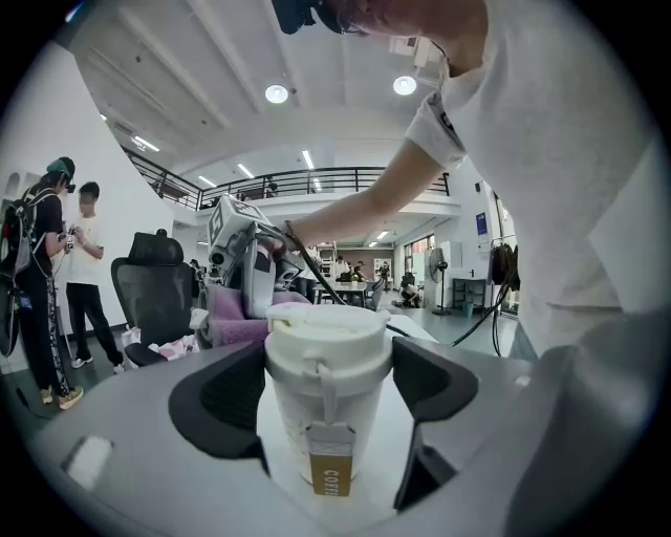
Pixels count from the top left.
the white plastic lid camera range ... 0.06 metres
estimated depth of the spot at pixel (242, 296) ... 0.14 metres
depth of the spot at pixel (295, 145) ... 4.63 metres
